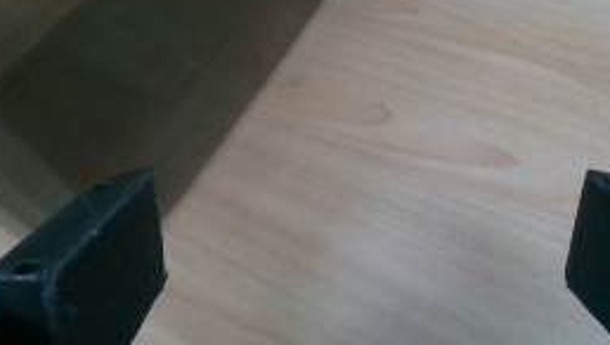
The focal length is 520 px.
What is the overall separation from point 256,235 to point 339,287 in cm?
3.6

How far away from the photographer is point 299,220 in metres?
0.18

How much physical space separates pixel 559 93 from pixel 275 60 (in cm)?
11.9

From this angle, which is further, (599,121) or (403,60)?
(403,60)

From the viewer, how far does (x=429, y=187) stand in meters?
0.18

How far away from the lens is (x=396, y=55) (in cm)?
22.5

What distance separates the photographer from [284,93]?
220 millimetres

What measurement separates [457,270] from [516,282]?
0.02m

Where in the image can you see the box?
(109,34)

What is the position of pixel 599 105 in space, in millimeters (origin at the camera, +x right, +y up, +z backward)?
(114, 26, -196)

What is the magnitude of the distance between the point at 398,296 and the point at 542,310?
44 mm

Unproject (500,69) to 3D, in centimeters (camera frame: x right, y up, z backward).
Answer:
(8.2, 4.3, -21.3)

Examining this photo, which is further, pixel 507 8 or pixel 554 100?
pixel 507 8

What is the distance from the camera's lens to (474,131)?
196 millimetres

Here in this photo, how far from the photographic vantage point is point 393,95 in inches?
8.35

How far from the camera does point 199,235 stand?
0.19 meters

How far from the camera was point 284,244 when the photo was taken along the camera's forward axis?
7.06 inches

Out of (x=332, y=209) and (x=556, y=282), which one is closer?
(x=556, y=282)
